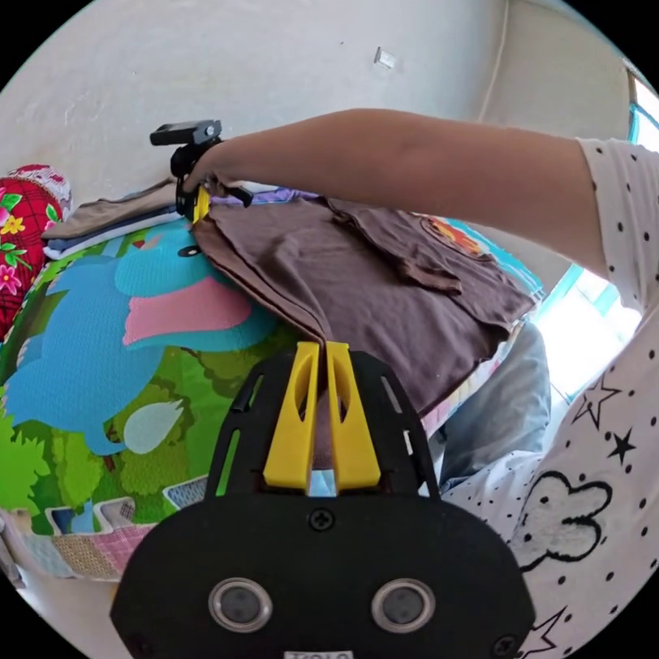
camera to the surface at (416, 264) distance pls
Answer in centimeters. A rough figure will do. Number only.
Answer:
42
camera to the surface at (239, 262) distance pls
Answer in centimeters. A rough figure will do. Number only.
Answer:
35
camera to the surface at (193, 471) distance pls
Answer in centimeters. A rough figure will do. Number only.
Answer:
16
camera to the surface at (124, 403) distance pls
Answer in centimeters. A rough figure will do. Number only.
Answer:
17
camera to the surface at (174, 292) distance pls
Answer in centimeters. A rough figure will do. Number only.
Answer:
29
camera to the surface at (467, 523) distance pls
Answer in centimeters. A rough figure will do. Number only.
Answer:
4
